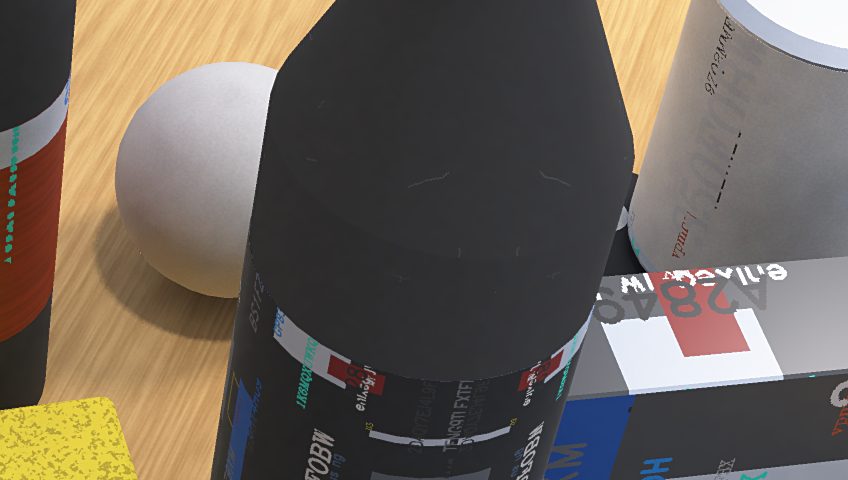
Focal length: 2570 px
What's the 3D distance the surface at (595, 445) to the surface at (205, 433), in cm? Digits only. 13.6
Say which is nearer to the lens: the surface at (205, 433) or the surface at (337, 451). surface at (337, 451)
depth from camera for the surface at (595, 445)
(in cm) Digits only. 61.2
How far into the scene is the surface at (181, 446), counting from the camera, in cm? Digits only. 69.9
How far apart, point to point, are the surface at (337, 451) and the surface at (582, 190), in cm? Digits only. 8.3
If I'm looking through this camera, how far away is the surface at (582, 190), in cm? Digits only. 50.6
